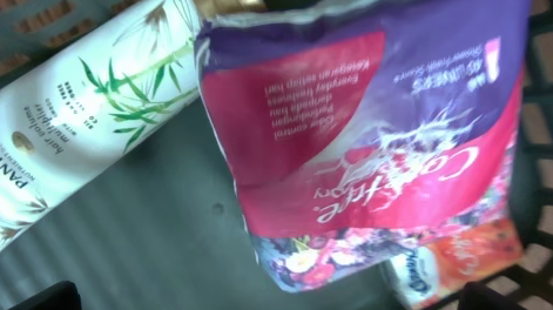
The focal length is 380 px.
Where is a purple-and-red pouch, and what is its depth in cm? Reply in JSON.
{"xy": [361, 87], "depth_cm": 14.6}
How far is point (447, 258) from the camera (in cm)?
21.9
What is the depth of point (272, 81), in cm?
14.2
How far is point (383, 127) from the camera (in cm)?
15.5
